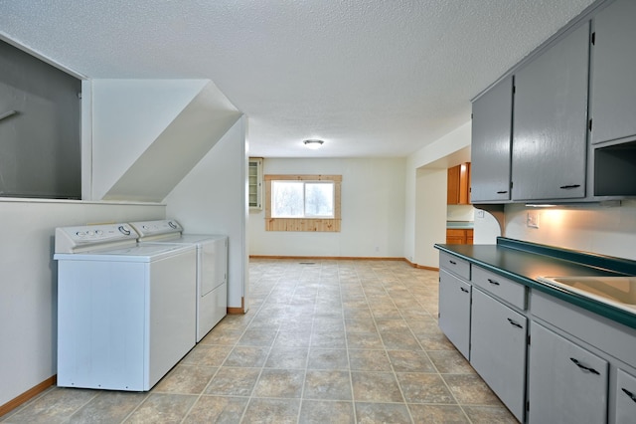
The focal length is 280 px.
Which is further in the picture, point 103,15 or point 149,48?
point 149,48

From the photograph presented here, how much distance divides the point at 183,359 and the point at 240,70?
237cm

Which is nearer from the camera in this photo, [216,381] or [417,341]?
[216,381]

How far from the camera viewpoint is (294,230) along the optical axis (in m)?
6.37

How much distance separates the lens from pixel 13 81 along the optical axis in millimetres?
2199

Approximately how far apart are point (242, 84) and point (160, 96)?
2.39 feet

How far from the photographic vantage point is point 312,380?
1992mm

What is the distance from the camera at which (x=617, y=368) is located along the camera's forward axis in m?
1.02

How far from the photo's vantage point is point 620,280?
4.74 ft

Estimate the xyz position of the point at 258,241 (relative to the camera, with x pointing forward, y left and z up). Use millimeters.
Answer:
(6430, 1381, -685)

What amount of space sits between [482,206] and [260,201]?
463 centimetres

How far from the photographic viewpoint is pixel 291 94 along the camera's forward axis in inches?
102

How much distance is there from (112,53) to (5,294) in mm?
1700

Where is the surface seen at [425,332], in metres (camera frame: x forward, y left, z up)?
(2.76, -1.08, -1.21)

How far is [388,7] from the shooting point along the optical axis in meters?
1.44

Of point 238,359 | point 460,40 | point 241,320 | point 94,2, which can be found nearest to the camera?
point 94,2

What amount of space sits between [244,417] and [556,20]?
2.90 m

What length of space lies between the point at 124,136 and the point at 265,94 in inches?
51.4

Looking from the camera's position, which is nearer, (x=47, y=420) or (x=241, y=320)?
(x=47, y=420)

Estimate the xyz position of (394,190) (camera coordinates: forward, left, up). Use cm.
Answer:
(623, -172, 48)

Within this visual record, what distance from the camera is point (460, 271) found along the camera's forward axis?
225 cm

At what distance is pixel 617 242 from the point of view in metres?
1.62

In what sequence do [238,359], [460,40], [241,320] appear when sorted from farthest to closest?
[241,320], [238,359], [460,40]
